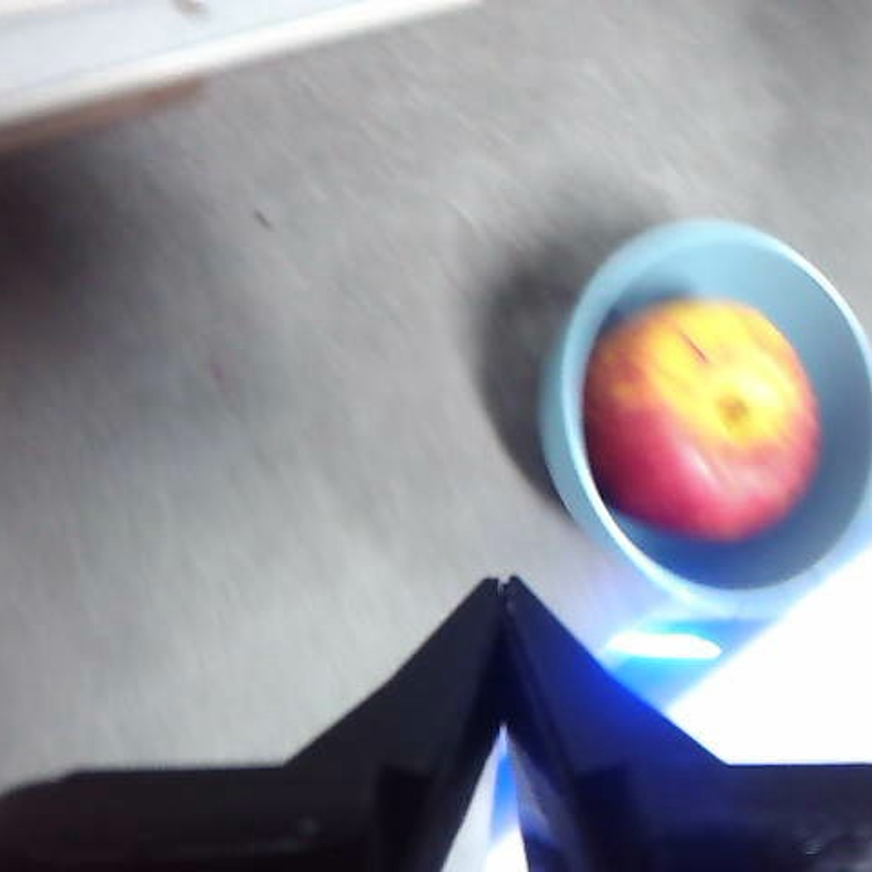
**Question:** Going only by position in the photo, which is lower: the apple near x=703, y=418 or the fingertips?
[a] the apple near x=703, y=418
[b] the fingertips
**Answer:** [b]

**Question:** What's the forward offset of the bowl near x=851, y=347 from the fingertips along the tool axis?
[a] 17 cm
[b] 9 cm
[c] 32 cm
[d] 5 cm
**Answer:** [a]

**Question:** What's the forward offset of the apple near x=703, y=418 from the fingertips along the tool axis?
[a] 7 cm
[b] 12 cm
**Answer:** [b]

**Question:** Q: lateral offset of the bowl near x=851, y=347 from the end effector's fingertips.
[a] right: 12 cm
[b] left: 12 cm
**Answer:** [a]

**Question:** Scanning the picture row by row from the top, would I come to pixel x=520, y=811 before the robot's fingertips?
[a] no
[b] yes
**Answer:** [a]

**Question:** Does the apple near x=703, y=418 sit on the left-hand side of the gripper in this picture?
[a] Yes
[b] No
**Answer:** [b]

